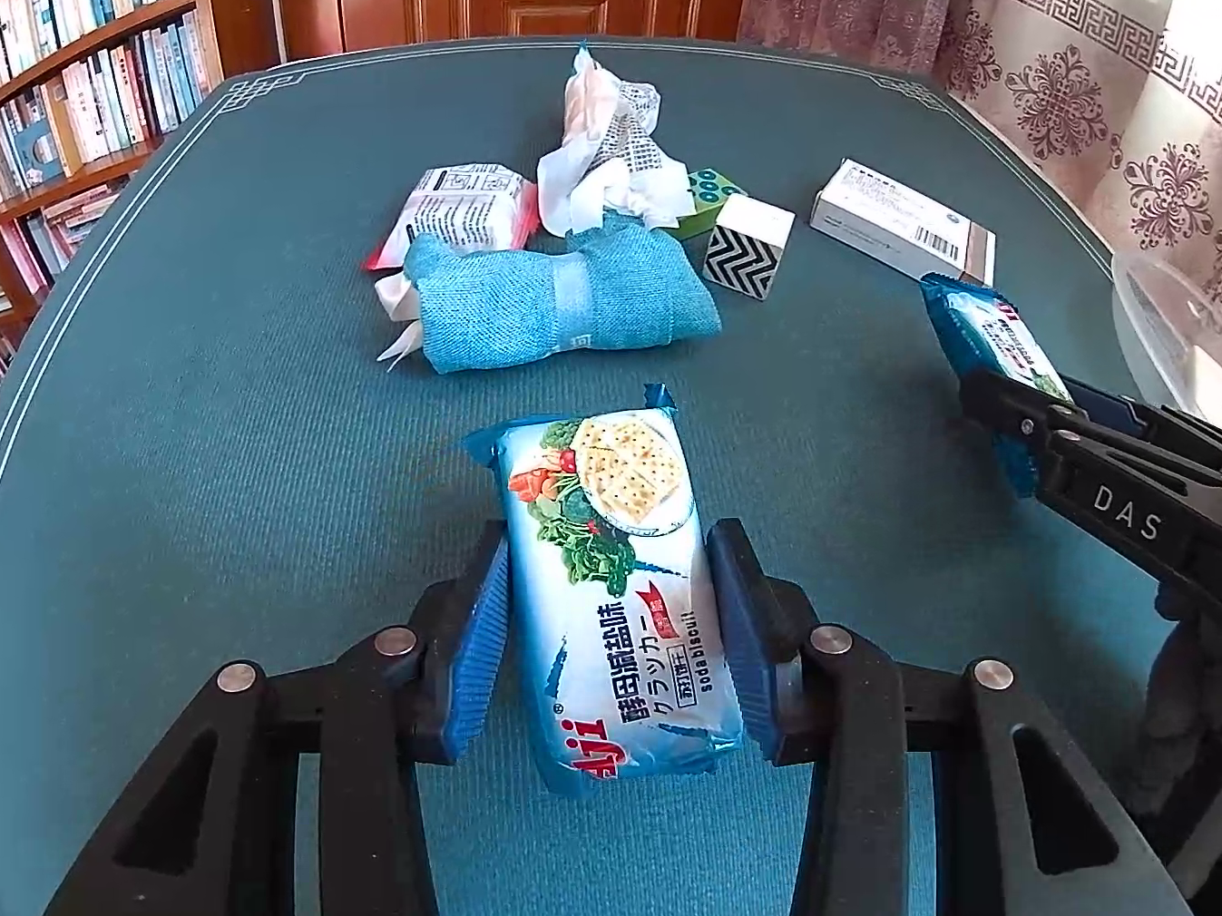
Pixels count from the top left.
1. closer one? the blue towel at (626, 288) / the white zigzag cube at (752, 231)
blue towel
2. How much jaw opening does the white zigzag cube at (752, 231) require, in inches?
1.2
